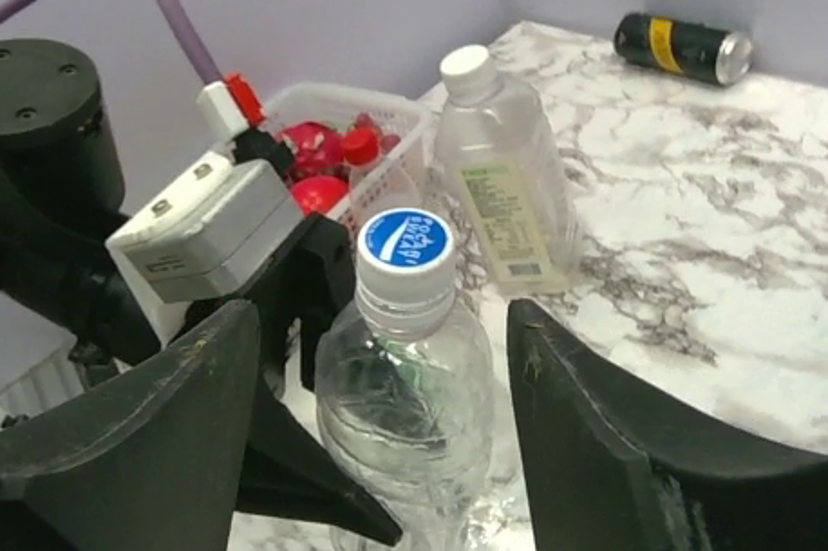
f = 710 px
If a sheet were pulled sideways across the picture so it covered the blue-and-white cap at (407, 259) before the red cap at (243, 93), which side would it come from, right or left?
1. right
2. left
1.

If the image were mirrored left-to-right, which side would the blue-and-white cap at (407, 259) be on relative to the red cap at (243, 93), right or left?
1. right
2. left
2.

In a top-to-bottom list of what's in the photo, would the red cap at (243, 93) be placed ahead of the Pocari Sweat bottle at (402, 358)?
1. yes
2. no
1.

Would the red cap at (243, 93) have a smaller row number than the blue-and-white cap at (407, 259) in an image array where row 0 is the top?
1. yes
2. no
1.

